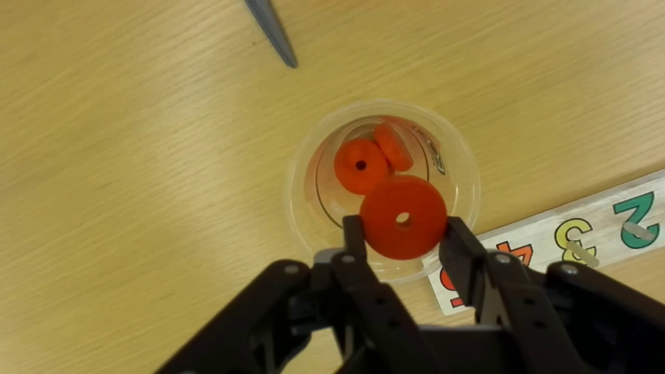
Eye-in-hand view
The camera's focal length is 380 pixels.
Relative to the camera, the orange circle at pixel [413, 240] sits at a depth of 16.3 centimeters.
The scene depth at the point at [603, 47] is 25.7 centimeters.
In the comparison between the point at [71, 316] and the point at [229, 120], the closer to the camera is the point at [229, 120].
Between the point at [480, 164] and the orange circle at pixel [413, 240], the distance is 15.0 centimeters.
Along the camera's viewing axis, the point at [37, 255] is 32.6 centimeters out.
